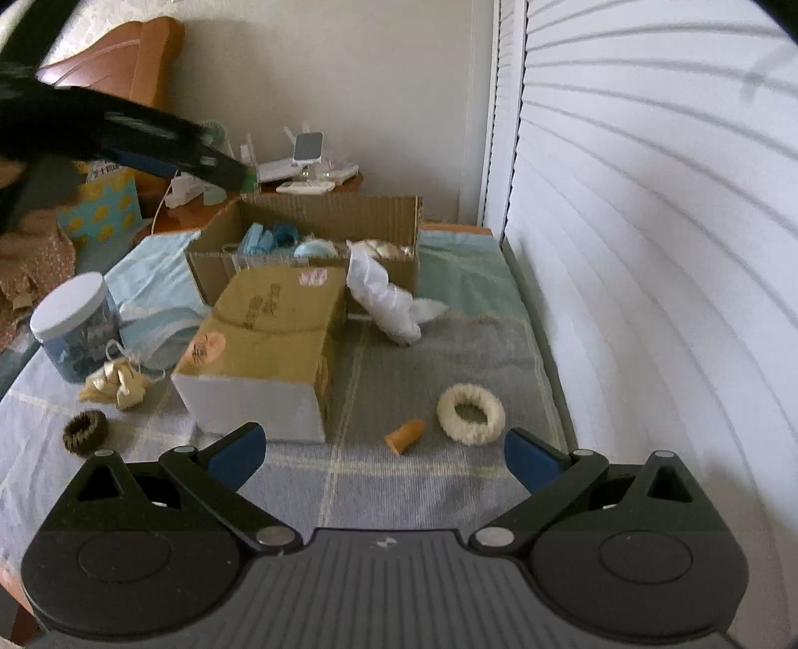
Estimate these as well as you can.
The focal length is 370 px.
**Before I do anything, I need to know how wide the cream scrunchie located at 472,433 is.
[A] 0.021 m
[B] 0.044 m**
B

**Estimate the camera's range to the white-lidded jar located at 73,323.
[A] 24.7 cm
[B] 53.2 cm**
A

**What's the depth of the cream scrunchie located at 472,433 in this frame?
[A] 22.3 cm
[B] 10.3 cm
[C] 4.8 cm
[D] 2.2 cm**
A

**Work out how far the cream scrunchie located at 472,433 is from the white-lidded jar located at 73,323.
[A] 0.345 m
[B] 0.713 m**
A

